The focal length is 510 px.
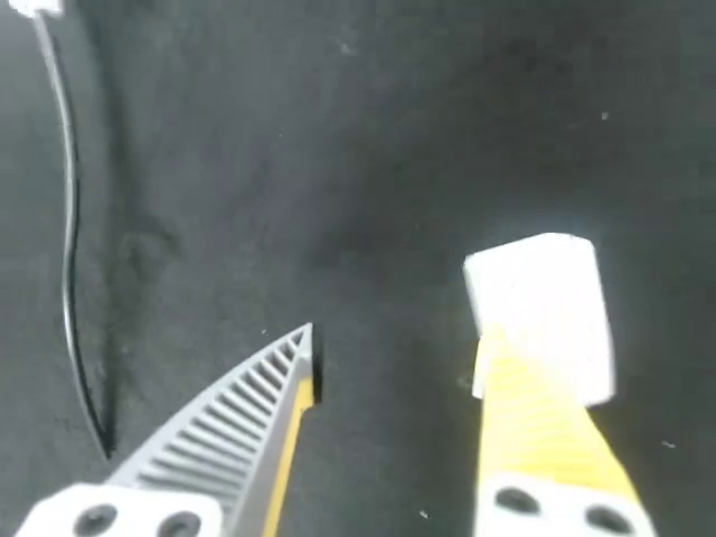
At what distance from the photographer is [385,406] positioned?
0.540 ft

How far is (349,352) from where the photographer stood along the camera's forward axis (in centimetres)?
16.2

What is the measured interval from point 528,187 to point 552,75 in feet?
0.11

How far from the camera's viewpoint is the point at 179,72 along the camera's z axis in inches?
5.87

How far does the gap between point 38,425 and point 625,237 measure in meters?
0.20

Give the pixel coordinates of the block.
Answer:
(545, 308)

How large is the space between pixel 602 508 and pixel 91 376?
14.7 cm

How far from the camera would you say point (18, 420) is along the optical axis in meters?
0.16

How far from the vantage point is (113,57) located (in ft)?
0.49

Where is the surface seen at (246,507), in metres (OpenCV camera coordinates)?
(-0.015, 0.037, 0.077)

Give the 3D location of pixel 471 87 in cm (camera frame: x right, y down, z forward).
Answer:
(3.7, -5.2, 15.1)

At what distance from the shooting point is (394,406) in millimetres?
165

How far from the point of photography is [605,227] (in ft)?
0.52

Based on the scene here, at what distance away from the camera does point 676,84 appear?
15.2cm

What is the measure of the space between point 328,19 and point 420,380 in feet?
0.37
